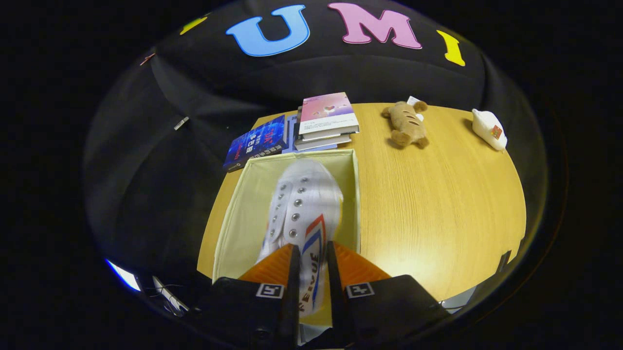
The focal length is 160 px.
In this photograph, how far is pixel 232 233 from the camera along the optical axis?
0.227 meters

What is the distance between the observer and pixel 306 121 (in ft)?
1.428

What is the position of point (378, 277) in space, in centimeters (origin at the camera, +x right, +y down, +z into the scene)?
(4.1, 7.2, 8.0)

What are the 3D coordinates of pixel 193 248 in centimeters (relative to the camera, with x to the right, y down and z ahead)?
(-71.7, 45.3, 65.4)

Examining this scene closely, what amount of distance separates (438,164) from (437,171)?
0.034 meters

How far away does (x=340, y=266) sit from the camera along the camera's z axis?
0.099 m

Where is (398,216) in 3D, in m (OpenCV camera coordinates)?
(0.185, 0.089, 0.313)

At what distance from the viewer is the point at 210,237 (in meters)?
0.406

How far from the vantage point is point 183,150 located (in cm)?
67.1

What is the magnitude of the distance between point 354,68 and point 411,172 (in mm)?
535

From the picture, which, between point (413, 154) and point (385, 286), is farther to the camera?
point (413, 154)

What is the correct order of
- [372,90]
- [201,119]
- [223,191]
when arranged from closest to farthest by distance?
[223,191] → [372,90] → [201,119]

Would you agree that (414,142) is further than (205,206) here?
No

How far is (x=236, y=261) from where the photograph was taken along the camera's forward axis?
0.210m

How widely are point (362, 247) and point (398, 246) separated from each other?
7.8 cm

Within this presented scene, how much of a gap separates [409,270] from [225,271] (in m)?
0.338

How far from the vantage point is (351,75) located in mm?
522

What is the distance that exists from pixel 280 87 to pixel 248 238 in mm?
710

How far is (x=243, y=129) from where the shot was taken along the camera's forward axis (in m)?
0.842

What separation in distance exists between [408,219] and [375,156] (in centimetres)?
22.1

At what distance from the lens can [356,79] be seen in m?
0.541

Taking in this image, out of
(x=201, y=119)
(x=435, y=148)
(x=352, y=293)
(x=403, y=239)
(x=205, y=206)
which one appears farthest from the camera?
(x=205, y=206)

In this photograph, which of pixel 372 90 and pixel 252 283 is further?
pixel 372 90
